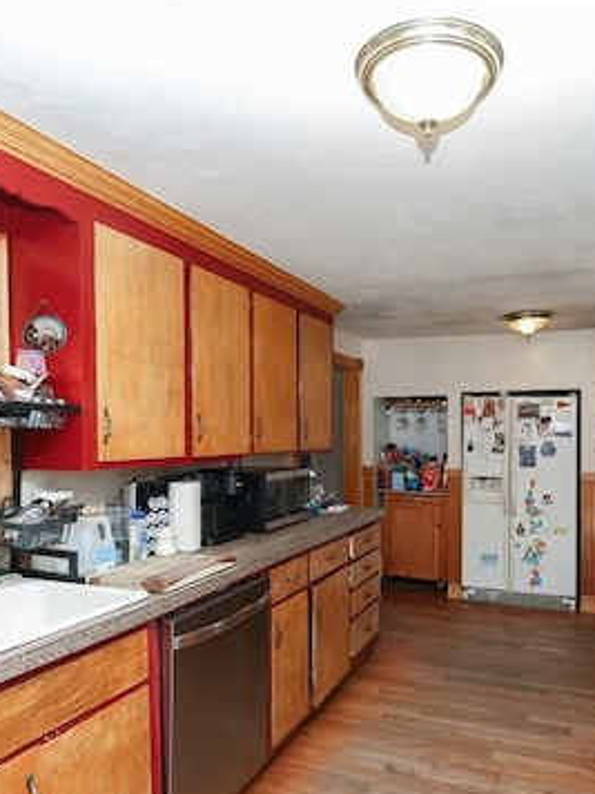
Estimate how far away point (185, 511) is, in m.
2.54
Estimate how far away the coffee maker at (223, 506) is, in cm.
284.8
